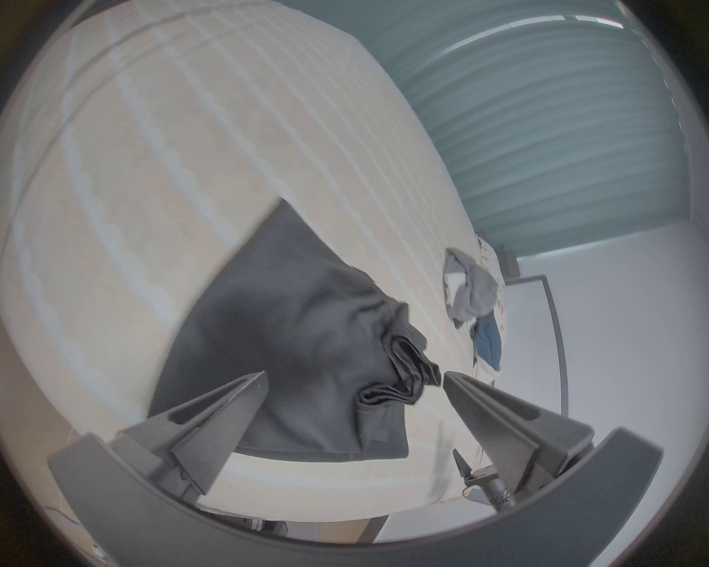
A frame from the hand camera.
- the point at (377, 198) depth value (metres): 0.31
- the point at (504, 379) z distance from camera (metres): 0.85
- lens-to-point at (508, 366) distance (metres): 0.89
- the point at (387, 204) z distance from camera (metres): 0.33
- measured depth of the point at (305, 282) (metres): 0.17
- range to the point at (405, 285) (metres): 0.32
